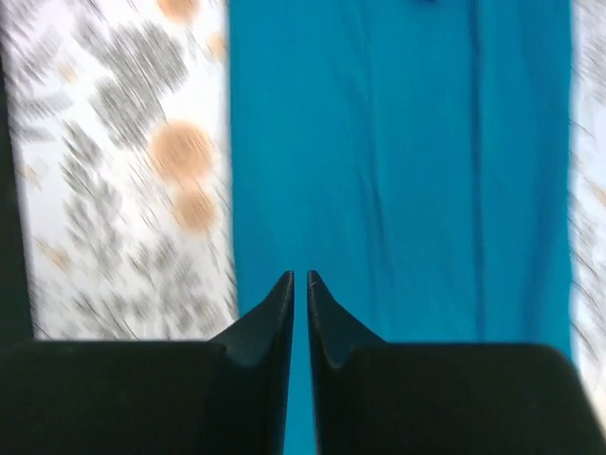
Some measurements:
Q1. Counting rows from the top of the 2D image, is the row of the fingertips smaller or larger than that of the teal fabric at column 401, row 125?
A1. larger

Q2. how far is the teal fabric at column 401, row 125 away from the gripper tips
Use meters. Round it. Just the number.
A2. 0.16

